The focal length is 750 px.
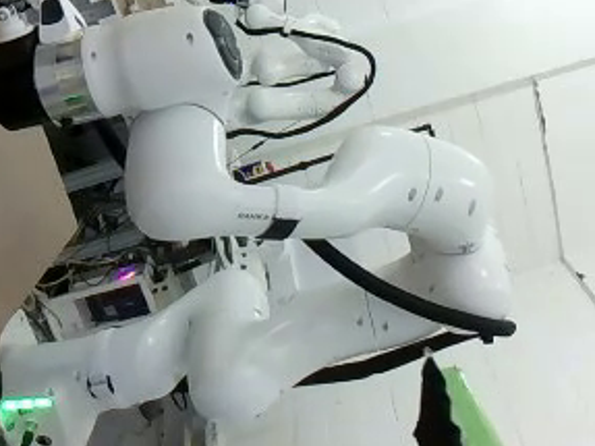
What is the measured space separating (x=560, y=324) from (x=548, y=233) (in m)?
0.727

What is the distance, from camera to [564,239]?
15.803 ft

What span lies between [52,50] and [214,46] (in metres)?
0.148

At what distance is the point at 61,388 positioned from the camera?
97.1cm

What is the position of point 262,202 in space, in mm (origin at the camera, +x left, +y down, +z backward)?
(32, -19, -701)

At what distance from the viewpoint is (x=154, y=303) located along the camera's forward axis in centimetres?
305.4

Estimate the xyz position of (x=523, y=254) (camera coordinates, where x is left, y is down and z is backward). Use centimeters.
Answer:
(-152.3, 21.1, -490.5)

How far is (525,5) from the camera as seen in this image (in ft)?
13.563

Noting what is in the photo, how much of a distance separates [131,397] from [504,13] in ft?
12.382

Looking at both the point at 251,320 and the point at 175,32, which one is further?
the point at 251,320

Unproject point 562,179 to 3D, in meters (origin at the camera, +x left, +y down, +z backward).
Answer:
(-1.711, -0.266, -4.630)

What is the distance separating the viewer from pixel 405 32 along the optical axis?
167.26 inches

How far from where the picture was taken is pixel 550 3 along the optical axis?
162.06 inches

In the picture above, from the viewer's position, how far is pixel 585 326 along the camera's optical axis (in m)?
4.224

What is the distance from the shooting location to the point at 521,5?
413.6 centimetres

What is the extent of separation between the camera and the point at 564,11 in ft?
13.567

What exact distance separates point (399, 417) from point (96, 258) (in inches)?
83.49

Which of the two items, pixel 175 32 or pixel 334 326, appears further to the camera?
pixel 334 326

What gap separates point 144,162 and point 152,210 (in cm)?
4.5

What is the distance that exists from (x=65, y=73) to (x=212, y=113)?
141mm
